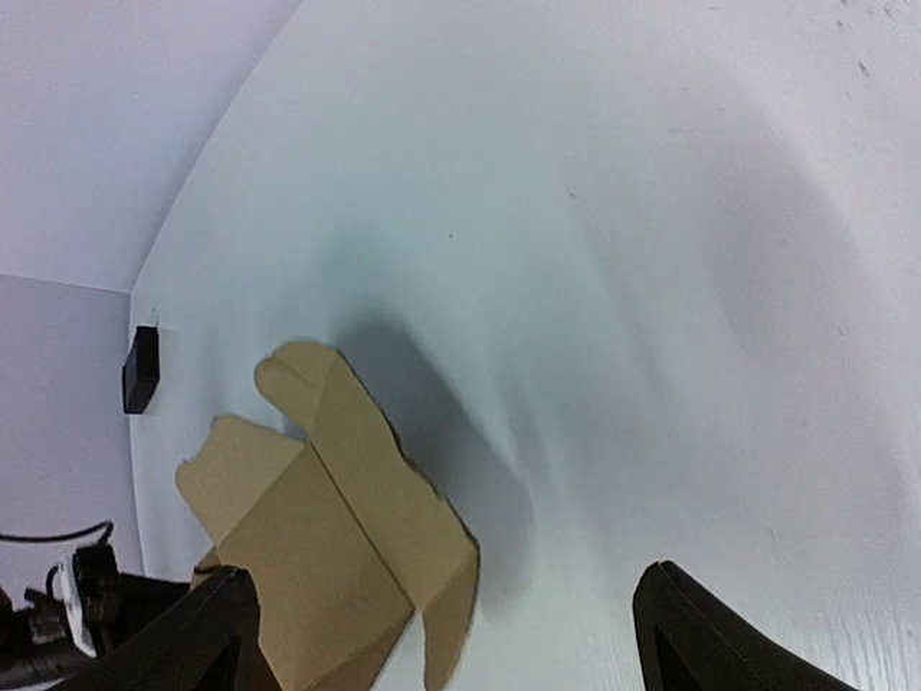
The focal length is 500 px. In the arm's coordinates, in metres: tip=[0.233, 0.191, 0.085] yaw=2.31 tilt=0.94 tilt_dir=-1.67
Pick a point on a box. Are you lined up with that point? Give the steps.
Box: at (330, 560)
Going straight down, the gripper lands at: (627, 523)
Gap right in the picture ≈ -0.120 m
Gap up in the picture ≈ -0.023 m
Picture right, in the arm's axes = (cos(yaw), sin(yaw)) = (cos(2.31), sin(2.31)) = (-0.674, 0.739)
Picture up, in the arm's axes = (-sin(yaw), cos(yaw)) = (-0.739, -0.674)
Move = gap right × picture right + gap up × picture up = -0.120 × (-0.674, 0.739) + (-0.023) × (-0.739, -0.674) = (0.098, -0.073) m
Goal = tip + move = (0.233, 0.191) + (0.098, -0.073) = (0.331, 0.118) m
Length of the move = √(0.098² + (-0.073)²) = 0.122 m
Lined up (within 0.02 m)? 0.122 ≥ 0.02, so no
